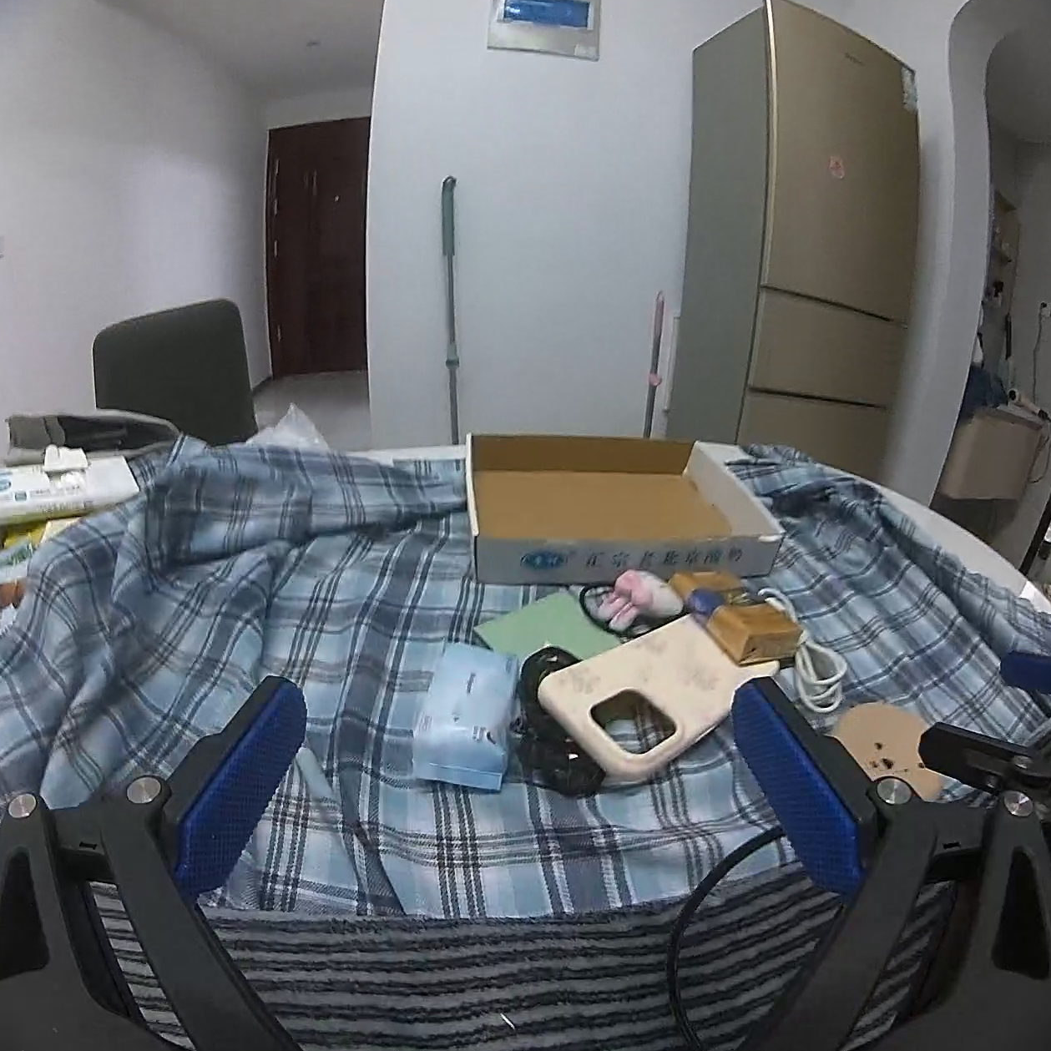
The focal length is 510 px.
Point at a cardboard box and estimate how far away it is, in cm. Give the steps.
Location: (559, 508)
Endpoints: (469, 509), (765, 509)
Size in the image = 765 - 469 = 296 px
Physical size ≈ 25.5 cm
Depth = focal length × physical size / size in the image = 510 × 25.5 / 296 = 43.9 cm
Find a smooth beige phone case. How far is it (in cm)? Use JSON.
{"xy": [675, 667], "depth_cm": 26.9}
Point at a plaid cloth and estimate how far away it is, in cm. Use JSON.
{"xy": [313, 568], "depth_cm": 35.9}
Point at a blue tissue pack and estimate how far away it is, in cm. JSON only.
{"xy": [462, 731], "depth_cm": 20.9}
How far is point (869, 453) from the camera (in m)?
1.220
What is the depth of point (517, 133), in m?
1.134
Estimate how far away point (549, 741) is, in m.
0.225
